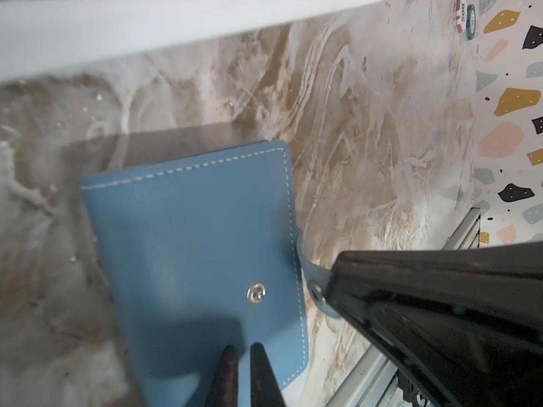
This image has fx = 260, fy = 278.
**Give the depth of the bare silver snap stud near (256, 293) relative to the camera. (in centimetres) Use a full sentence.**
The distance from the camera to the bare silver snap stud near (256, 293) is 9.8 centimetres.

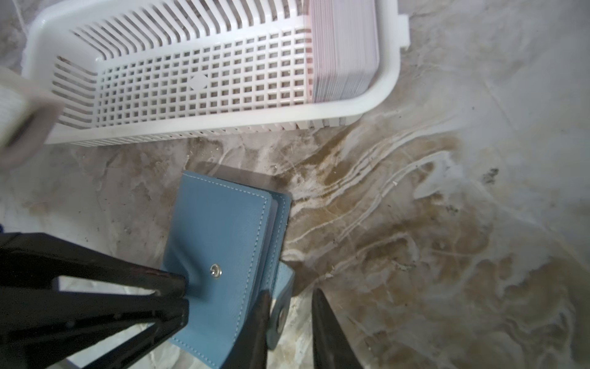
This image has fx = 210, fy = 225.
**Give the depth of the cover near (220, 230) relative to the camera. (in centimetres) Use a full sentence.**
The distance from the camera to the cover near (220, 230) is 13.0 centimetres.

